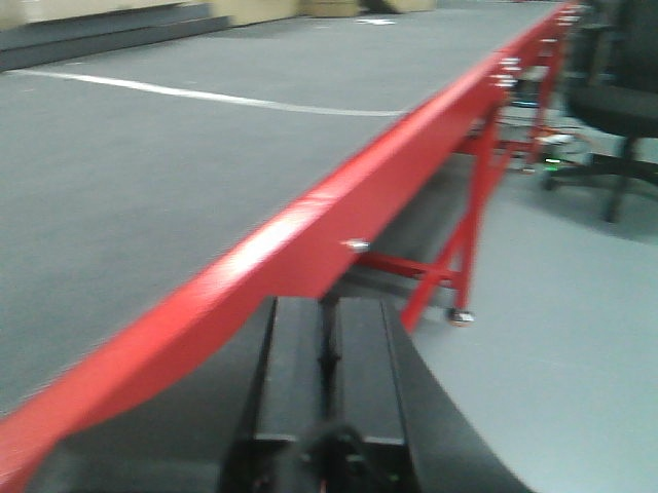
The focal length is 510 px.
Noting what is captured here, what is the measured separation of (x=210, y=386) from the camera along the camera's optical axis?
0.082 meters

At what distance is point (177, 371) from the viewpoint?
0.306m

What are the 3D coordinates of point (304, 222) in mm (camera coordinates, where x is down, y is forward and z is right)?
(-1, 436, -9)

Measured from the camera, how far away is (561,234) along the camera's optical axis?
7.476 feet

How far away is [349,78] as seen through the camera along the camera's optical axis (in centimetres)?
90.7

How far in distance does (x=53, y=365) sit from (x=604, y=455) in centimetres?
139.9

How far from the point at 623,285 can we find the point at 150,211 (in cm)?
196.2

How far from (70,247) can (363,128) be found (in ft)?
1.279

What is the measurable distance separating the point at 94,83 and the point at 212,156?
0.482 m

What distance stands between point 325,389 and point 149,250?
1.102ft

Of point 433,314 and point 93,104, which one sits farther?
point 433,314

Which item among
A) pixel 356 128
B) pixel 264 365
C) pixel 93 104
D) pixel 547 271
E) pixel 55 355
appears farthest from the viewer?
pixel 547 271

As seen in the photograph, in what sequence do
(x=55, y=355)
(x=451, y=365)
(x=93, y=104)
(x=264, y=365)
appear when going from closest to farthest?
(x=264, y=365) < (x=55, y=355) < (x=93, y=104) < (x=451, y=365)

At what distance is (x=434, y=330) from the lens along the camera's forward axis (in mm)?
1722

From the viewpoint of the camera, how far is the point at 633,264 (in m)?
2.035

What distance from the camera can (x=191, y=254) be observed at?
0.391 m

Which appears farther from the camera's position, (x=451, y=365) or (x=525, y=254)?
(x=525, y=254)

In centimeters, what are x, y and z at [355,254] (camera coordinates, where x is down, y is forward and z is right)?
(3.1, 51.4, 4.0)

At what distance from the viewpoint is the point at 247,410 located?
7.6cm

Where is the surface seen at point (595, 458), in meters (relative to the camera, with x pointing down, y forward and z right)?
(0.581, 1.262, 0.692)

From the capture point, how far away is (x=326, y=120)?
2.304 ft

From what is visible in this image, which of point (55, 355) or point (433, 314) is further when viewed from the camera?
point (433, 314)

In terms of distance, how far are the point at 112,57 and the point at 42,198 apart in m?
0.811
